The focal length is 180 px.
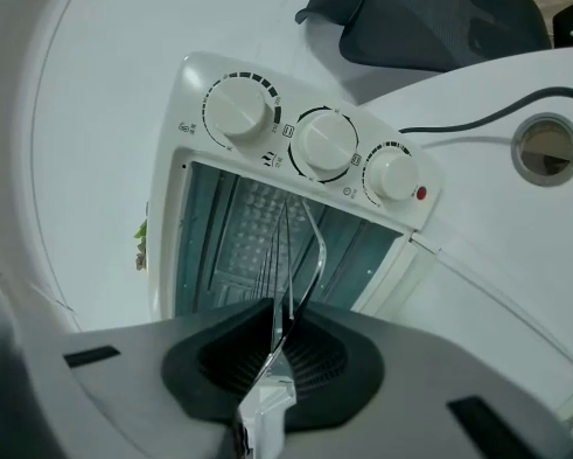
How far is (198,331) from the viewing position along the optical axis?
6.4 cm

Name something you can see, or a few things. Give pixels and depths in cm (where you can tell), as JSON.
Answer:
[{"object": "white toaster oven", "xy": [309, 145], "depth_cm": 10.3}, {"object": "thin silver wire rack", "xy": [320, 250]}]

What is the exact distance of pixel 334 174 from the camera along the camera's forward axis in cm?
12.7

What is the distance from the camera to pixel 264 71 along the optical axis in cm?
9.1

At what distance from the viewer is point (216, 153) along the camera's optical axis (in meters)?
0.111

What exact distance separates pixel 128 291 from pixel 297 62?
1.184 metres

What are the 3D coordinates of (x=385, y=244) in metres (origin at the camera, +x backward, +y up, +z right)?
(-0.198, -0.020, 0.119)

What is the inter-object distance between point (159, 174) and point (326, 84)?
53.5 centimetres

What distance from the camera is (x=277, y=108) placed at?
0.336 feet

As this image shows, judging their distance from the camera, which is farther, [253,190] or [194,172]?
[253,190]

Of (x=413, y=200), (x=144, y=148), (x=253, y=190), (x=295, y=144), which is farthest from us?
(x=144, y=148)

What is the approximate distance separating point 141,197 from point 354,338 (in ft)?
2.318

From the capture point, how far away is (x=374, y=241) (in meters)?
0.221

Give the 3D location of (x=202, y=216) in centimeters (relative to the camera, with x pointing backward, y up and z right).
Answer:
(-18.9, 1.4, -9.6)

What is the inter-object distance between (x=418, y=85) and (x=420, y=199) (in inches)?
9.41

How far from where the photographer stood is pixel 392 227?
0.528 ft

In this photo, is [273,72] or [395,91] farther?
[395,91]

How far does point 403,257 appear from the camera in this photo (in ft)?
0.555
